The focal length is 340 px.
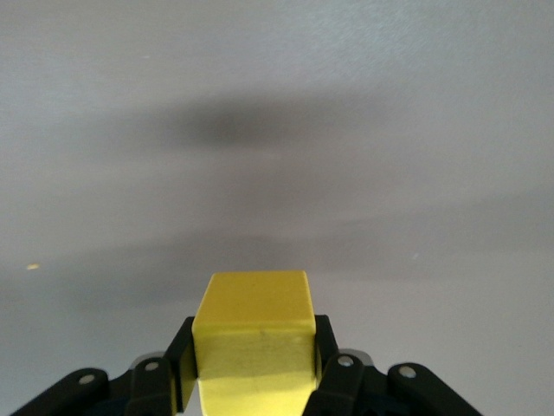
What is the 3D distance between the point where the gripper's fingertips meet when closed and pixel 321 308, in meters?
0.118

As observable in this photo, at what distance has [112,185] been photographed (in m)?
0.246

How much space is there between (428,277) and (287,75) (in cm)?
18.0

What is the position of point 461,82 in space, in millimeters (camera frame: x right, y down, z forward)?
(113, -78, 205)

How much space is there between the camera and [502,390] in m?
0.290

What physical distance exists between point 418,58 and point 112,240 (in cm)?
25.3

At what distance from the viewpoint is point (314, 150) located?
0.227 metres

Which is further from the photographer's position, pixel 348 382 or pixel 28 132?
pixel 28 132

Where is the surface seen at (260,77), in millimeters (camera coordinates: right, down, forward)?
(-12, -84, 213)

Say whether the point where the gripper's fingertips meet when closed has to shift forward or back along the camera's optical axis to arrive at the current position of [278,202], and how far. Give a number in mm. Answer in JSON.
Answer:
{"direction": "forward", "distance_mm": 78}

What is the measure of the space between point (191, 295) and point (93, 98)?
163 mm

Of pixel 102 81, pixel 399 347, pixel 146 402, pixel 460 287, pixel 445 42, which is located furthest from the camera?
pixel 399 347

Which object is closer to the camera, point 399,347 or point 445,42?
point 445,42

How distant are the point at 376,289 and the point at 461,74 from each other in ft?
0.527

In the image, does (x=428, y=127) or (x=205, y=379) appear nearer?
(x=205, y=379)

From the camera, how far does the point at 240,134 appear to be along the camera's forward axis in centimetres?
22.7

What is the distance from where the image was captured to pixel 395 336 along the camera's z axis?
277 mm

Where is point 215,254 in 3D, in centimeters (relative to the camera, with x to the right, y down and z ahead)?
(-5.0, 3.5, 26.1)

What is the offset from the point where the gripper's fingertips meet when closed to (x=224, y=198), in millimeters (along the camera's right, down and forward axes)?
(-29, -67, 80)

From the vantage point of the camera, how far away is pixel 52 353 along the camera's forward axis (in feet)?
1.022

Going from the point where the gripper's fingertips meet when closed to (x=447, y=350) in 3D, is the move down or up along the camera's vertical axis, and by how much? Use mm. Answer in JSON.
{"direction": "down", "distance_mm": 59}

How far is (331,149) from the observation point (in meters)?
0.226

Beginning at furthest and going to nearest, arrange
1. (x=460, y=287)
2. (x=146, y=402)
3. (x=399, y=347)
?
(x=399, y=347)
(x=460, y=287)
(x=146, y=402)

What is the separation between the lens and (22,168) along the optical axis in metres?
0.246

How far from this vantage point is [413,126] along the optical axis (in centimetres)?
21.6

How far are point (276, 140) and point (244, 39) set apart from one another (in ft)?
0.214

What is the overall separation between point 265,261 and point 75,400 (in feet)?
0.563
